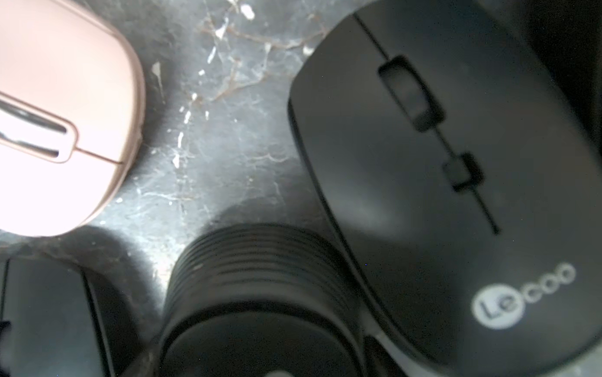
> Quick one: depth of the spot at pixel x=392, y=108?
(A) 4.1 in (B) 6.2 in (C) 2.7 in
(C) 2.7 in
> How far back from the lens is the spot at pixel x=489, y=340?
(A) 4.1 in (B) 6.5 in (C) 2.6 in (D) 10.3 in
(C) 2.6 in
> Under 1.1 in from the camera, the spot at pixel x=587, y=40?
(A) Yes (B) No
(B) No
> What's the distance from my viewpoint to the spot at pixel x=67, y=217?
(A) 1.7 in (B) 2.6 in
(B) 2.6 in
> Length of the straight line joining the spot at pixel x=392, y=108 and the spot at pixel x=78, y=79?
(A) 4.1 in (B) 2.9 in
(B) 2.9 in
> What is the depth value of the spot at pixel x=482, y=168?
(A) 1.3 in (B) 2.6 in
(B) 2.6 in
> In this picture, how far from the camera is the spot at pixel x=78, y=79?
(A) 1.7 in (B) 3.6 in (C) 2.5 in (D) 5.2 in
(C) 2.5 in
